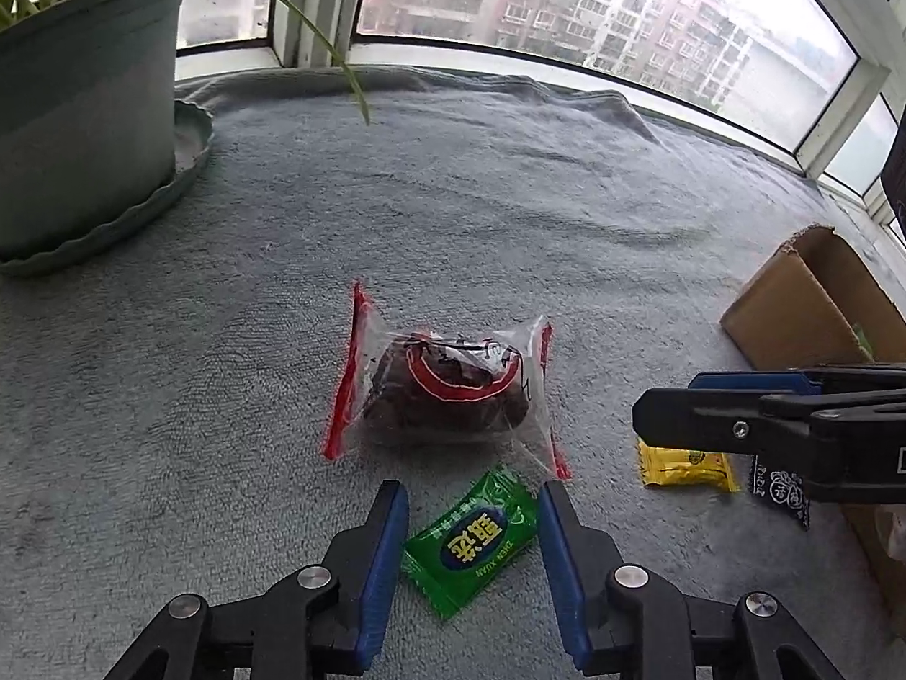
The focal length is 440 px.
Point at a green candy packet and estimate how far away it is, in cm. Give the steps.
Pixel: (482, 532)
Edges: (448, 510), (499, 570)
Size in pixels = √((499 − 448)² + (570 − 510)²) = 79 px
True size ≈ 2.3 cm
Distance = focal length × true size / size in pixels = 440 × 2.3 / 79 = 12.8 cm
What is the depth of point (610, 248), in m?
0.228
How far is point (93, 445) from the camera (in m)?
0.103
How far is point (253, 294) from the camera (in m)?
0.150
